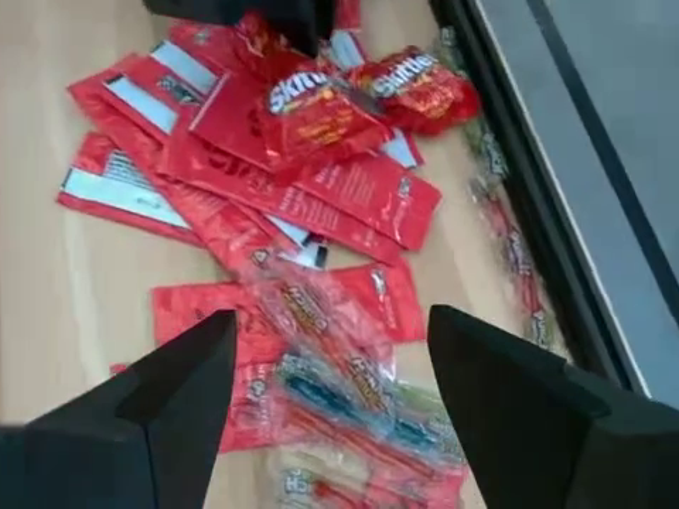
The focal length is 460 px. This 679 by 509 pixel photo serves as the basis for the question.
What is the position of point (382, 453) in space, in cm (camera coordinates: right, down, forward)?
(2.2, 10.3, 24.0)

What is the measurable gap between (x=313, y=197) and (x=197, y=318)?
9.6 centimetres

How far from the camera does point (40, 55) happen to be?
0.261 meters

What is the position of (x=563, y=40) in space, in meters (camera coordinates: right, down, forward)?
(0.794, -0.764, 1.707)

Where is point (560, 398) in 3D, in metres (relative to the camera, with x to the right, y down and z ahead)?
(0.031, 0.020, 0.068)

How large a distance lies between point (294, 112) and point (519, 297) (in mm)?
178

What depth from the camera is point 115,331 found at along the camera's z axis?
0.746 feet

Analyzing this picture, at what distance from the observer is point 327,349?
0.244 meters

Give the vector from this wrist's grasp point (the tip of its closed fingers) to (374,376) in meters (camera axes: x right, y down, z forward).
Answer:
(0.018, 0.046, 0.136)

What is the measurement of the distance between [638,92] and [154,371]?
6.745 feet

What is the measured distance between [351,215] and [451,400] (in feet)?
0.600

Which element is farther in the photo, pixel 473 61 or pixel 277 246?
pixel 473 61

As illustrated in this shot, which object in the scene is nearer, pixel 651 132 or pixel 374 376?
pixel 374 376

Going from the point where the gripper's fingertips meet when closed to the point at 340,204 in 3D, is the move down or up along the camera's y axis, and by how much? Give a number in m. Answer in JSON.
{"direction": "up", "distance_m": 0.048}

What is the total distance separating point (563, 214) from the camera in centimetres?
30.6

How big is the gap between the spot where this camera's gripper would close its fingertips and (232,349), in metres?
0.026

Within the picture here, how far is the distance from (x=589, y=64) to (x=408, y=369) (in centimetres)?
182.1

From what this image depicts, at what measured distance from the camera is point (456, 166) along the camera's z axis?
314mm

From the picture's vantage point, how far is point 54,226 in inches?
9.22

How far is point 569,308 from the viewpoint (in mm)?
296

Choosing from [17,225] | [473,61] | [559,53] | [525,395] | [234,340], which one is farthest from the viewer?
[559,53]

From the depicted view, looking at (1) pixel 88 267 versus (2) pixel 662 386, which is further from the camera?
(2) pixel 662 386

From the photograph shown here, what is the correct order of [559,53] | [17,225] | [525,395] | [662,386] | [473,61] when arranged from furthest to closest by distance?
[559,53] > [662,386] > [473,61] > [17,225] > [525,395]

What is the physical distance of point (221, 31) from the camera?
0.297 meters

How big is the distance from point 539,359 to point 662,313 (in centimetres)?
169.5

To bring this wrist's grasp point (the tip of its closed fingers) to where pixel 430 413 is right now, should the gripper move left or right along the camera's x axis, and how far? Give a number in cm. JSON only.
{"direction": "right", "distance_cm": 4.9}

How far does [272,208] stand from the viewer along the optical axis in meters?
0.260
